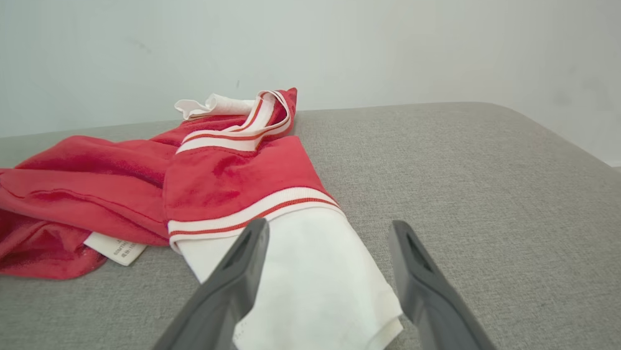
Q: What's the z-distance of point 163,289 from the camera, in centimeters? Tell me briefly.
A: I'd say 18.3 cm.
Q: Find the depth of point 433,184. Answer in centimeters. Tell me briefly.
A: The camera is 25.4 cm from point 433,184.
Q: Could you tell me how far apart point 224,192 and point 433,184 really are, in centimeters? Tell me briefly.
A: roughly 16.8 cm
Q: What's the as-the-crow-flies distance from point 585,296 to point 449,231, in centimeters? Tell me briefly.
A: Approximately 8.5 cm.
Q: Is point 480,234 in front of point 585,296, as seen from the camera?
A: No
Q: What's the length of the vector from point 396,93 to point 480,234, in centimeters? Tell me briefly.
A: They're about 48.9 cm apart.
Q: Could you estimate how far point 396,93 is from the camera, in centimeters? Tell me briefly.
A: Its depth is about 64.2 cm.
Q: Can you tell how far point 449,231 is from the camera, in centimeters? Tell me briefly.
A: 20.9 cm or so.
